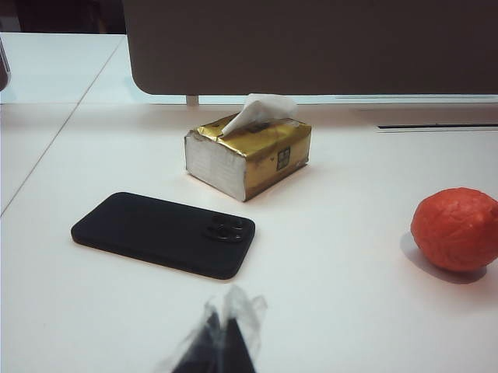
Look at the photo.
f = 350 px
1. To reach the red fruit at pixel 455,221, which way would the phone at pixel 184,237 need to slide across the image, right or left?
right
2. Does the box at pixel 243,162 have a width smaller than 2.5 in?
no
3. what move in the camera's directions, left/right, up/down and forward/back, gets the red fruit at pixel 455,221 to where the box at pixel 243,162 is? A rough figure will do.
left: 7 in, then up: 2 in, then forward: 3 in
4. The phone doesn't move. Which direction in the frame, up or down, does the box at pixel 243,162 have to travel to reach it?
down
